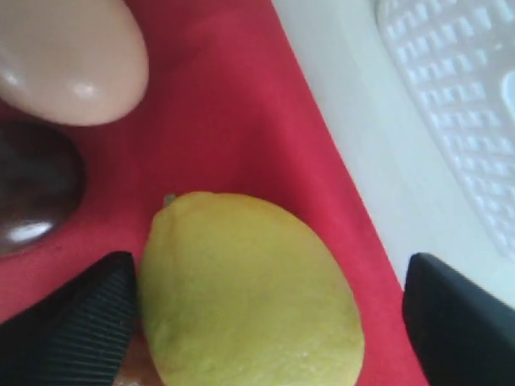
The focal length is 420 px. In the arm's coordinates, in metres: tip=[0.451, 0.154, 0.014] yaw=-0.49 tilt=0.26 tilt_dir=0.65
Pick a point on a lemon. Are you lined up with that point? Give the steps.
Lemon: at (246, 293)
Going straight down, the gripper lands at: (274, 283)
Offset right in the picture ≈ -0.010 m
Offset up in the picture ≈ 0.006 m, ignoring height (the point only appears below the landing spot because of the viewpoint)
Picture right, in the arm's axes = (cos(yaw), sin(yaw)) = (cos(-0.49), sin(-0.49)) = (0.882, -0.471)
Picture up, in the arm's axes = (-sin(yaw), cos(yaw)) = (0.471, 0.882)
Move = offset right × picture right + offset up × picture up = -0.010 × (0.882, -0.471) + 0.006 × (0.471, 0.882) = (-0.006, 0.010) m
Goal = tip + move = (0.451, 0.154) + (-0.006, 0.010) = (0.445, 0.164) m
Length of the move = √((-0.006)² + 0.010²) = 0.012 m
Lined up (within 0.02 m)? 0.012 < 0.02, so yes
